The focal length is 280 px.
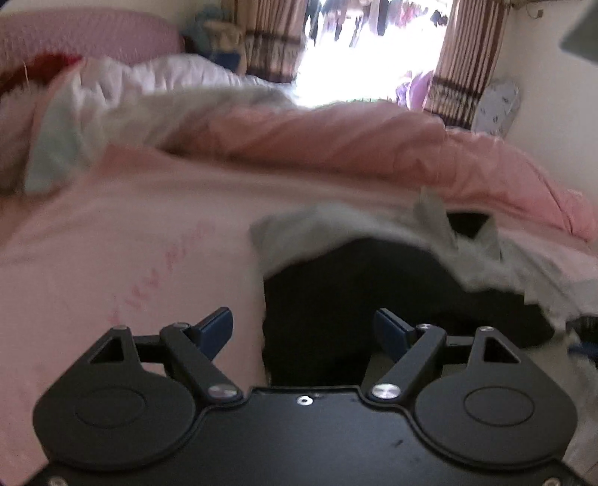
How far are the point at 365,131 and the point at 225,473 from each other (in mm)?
499

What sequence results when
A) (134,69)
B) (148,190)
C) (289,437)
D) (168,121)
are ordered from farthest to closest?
(134,69) > (168,121) > (148,190) > (289,437)

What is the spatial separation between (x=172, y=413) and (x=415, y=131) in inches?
22.38

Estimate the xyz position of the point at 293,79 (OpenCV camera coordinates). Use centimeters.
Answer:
(-7.8, -121.8, 175.6)

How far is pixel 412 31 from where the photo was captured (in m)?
1.896

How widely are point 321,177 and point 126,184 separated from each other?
311 millimetres

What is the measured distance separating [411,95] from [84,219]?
257.8 cm

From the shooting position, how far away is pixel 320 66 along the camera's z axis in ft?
7.605

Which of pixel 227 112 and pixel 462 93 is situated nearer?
pixel 227 112

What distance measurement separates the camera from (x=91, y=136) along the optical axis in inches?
13.44

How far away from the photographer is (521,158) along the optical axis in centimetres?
56.5

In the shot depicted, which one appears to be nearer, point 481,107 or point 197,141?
point 197,141

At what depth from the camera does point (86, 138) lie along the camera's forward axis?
1.099 feet

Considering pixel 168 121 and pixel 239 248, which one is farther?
pixel 168 121

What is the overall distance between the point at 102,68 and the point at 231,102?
416 millimetres

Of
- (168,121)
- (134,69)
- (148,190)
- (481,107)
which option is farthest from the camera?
(481,107)

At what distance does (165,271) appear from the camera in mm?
229

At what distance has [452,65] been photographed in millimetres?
1570

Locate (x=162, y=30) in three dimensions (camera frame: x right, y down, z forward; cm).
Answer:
(-82.1, -124.2, 106.6)

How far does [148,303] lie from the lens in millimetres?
199

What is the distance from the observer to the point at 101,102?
37.8 centimetres

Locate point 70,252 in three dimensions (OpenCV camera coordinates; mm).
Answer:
(-251, 7, 217)

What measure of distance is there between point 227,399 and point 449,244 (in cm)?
30.1
